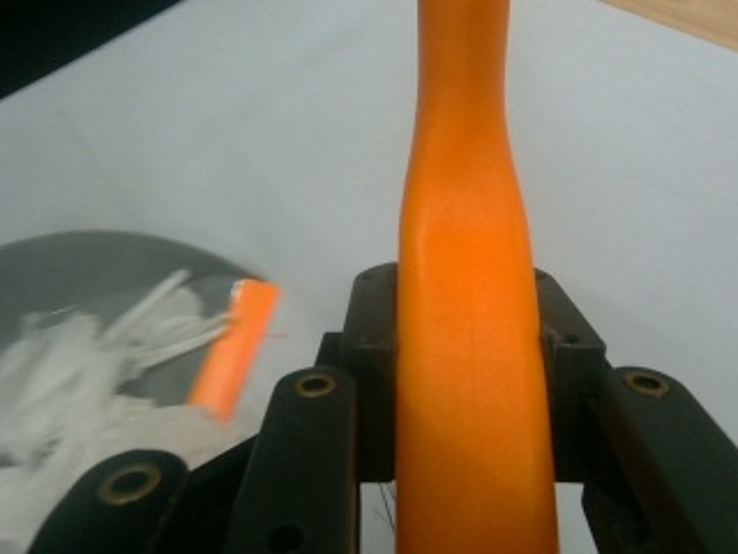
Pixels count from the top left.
Prompt: Let me check the distance from the orange handle near (471, 287) to the point at (88, 338). (in inches)
Response: About 8.5 in

Prompt: which of the point at (88, 338) and the orange handle near (471, 287) does the camera see from farther away
Response: The point at (88, 338)

Prompt: distance from camera to the point at (93, 268)? (in inches)
Response: About 10.4 in

Prompt: Please tell me the depth of the point at (215, 91) as seen from the camera. (in inches)
Response: About 12.7 in

Prompt: Give me the depth of the point at (118, 428). (in inches)
Response: About 8.3 in

Prompt: So how far away from us is the point at (252, 370) in this picture? (in inches)
Response: About 8.4 in

Prompt: depth from camera for the point at (12, 105)
(in inches)
Response: About 14.1 in

